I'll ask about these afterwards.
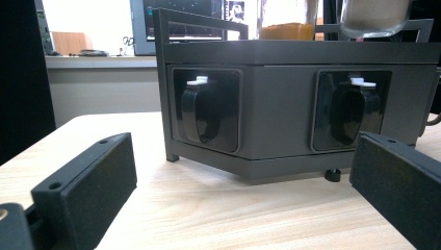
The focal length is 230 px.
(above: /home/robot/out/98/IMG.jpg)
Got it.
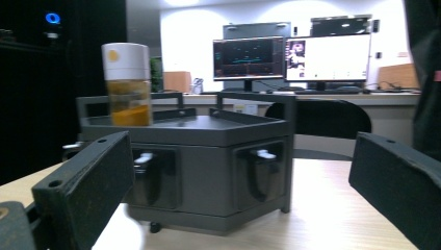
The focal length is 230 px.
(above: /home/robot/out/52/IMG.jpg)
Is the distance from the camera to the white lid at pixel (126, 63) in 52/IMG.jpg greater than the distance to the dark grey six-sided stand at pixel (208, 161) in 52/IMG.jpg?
Yep.
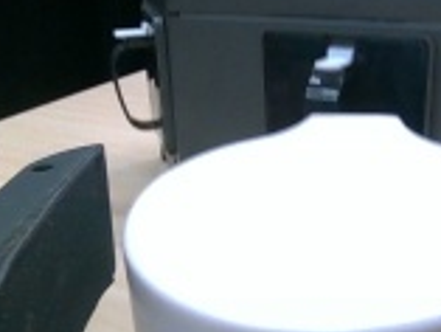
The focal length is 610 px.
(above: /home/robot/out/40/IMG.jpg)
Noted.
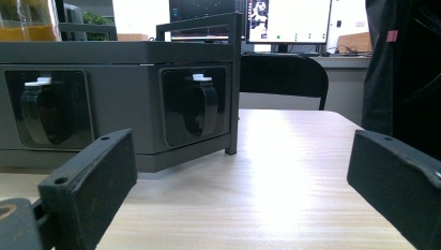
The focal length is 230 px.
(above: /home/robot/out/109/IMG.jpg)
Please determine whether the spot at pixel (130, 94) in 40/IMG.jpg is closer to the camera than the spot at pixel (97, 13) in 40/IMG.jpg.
Yep.
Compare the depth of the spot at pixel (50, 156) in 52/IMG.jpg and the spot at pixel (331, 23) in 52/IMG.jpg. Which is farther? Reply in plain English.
Comparing how far the spot at pixel (50, 156) in 52/IMG.jpg and the spot at pixel (331, 23) in 52/IMG.jpg are from the camera, the farther is the spot at pixel (331, 23) in 52/IMG.jpg.
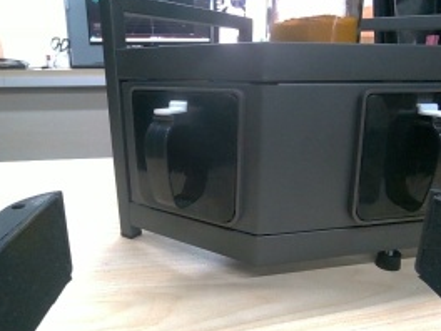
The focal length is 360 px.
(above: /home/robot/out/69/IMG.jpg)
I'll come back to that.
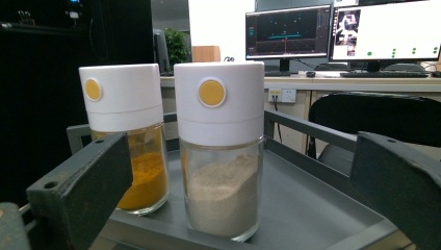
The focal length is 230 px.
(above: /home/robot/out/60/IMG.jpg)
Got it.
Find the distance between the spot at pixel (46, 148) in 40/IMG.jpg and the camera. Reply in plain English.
Looking through the camera, the spot at pixel (46, 148) in 40/IMG.jpg is about 0.486 m away.
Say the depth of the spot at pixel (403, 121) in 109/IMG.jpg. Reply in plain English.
The camera sees the spot at pixel (403, 121) in 109/IMG.jpg at a depth of 1.237 m.
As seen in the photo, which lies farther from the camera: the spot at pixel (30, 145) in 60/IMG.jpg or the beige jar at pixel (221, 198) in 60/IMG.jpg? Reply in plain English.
Between the beige jar at pixel (221, 198) in 60/IMG.jpg and the spot at pixel (30, 145) in 60/IMG.jpg, the one that lies farther from the camera is the spot at pixel (30, 145) in 60/IMG.jpg.
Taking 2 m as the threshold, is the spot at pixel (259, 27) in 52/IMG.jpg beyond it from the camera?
Yep.
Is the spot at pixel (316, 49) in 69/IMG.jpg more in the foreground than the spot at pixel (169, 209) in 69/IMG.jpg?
Yep.
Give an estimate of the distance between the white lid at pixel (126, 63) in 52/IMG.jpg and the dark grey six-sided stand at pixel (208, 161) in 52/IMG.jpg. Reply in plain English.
The distance from the white lid at pixel (126, 63) in 52/IMG.jpg to the dark grey six-sided stand at pixel (208, 161) in 52/IMG.jpg is 0.145 m.
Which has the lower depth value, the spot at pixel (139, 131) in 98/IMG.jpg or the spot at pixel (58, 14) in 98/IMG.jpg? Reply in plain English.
Of the spot at pixel (139, 131) in 98/IMG.jpg and the spot at pixel (58, 14) in 98/IMG.jpg, the lower depth value goes to the spot at pixel (139, 131) in 98/IMG.jpg.
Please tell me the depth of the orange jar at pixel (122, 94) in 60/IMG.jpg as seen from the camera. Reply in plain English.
The orange jar at pixel (122, 94) in 60/IMG.jpg appears at a camera distance of 0.185 m.
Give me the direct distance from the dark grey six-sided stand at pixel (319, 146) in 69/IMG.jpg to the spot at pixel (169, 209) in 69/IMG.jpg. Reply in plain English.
Measured in 3D, the distance from the dark grey six-sided stand at pixel (319, 146) in 69/IMG.jpg to the spot at pixel (169, 209) in 69/IMG.jpg is 0.106 m.
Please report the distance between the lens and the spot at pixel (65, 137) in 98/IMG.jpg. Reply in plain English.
The spot at pixel (65, 137) in 98/IMG.jpg sits 0.361 m from the camera.
